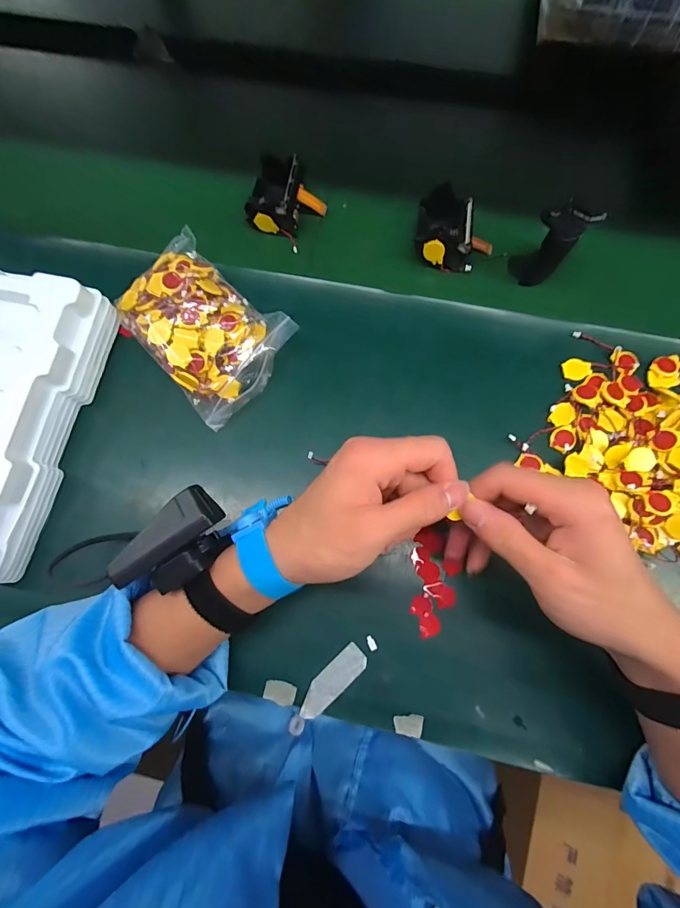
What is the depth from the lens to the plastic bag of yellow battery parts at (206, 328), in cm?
35.3
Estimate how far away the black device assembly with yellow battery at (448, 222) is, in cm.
38.8
